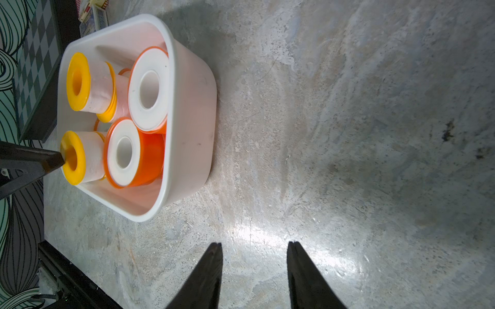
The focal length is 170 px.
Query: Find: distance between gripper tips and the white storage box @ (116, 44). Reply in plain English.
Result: It's 0.229 meters.
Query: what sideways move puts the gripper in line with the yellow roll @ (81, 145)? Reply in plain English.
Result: It comes to 0.197 meters left.
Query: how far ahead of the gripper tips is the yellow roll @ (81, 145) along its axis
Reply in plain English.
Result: 0.119 meters more.
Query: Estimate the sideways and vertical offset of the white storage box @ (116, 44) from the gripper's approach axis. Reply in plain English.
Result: Go 0.143 meters left and 0.101 meters up.
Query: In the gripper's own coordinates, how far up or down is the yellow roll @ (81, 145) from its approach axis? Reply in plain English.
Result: 0.005 meters up relative to the gripper axis.
